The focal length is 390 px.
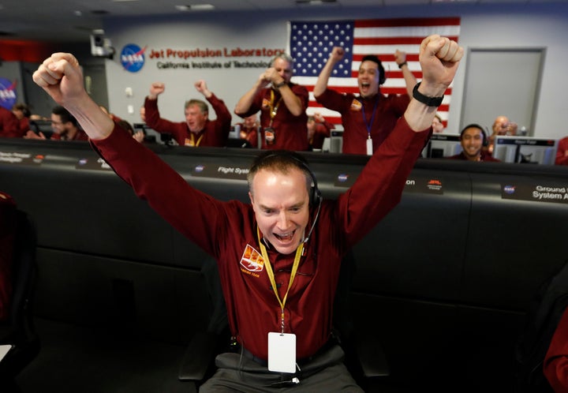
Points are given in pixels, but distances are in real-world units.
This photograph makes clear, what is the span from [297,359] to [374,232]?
68cm

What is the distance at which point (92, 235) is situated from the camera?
2166 millimetres

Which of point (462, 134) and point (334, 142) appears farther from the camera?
point (334, 142)

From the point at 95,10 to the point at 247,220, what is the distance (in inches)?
291

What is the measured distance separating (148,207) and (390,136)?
1.38 meters

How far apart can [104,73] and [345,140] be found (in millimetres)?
10683

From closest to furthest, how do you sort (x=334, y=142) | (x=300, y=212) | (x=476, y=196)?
(x=300, y=212), (x=476, y=196), (x=334, y=142)

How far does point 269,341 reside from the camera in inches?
47.0

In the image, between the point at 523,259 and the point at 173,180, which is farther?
the point at 523,259

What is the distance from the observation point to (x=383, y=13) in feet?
20.2

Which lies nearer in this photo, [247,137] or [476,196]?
[476,196]

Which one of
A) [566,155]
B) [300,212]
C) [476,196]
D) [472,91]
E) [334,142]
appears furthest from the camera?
[472,91]

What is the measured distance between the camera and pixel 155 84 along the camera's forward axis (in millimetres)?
2875

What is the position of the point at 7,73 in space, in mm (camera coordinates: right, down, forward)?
(-7856, -3486, 11195)

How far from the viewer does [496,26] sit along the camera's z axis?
5.82 m

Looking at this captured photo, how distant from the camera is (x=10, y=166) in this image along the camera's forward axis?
2240 mm

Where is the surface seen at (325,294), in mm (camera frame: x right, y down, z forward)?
(129, 305, 1225)

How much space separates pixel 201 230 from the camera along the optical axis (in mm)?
1222

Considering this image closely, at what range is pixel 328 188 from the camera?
1737 mm

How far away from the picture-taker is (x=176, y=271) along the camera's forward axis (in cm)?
205

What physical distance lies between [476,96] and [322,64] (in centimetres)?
249

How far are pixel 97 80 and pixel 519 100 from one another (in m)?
10.6

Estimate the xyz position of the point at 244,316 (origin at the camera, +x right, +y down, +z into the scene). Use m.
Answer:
(-0.13, 0.38, 1.25)
